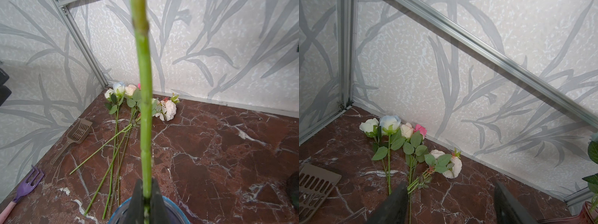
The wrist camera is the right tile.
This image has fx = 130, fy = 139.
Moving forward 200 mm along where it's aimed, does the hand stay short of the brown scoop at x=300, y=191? No.
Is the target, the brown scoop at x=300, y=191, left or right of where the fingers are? left
